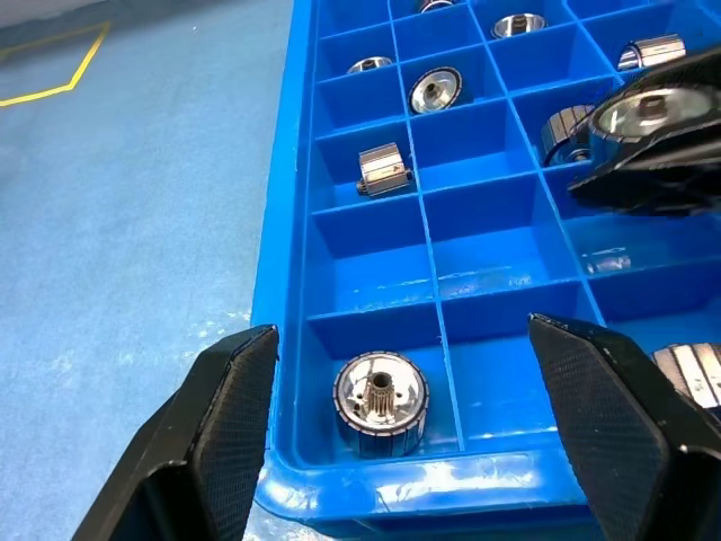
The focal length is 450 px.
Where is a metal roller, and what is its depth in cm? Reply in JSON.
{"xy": [379, 389], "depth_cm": 16.3}
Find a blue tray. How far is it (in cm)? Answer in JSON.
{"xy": [484, 250], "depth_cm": 21.8}
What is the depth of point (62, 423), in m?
0.230
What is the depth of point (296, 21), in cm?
28.3
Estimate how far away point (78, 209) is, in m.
0.334
